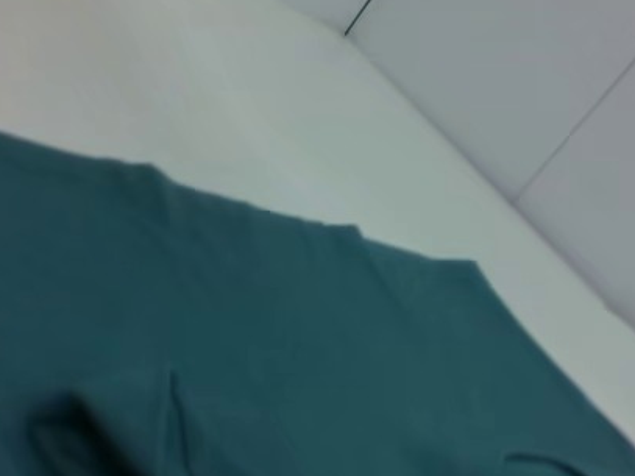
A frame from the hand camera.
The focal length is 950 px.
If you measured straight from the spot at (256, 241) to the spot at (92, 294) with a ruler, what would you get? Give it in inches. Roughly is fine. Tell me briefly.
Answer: I'd say 7 inches.
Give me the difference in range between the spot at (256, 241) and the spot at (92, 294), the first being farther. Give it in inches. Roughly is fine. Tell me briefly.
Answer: 7 inches behind.
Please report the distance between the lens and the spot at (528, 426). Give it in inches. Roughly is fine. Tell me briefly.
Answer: Roughly 22 inches.
